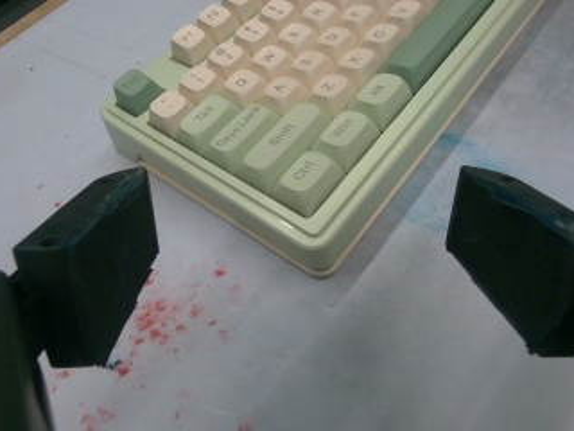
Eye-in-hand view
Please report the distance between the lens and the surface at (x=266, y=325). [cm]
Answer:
Around 14.0 cm.
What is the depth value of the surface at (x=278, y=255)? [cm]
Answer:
15.5 cm from the camera.
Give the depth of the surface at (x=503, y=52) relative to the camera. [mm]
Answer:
The depth is 182 mm.
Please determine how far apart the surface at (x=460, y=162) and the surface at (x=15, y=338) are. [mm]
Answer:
~156 mm
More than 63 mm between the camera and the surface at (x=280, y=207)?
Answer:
Yes.
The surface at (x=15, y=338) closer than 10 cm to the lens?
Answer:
Yes.
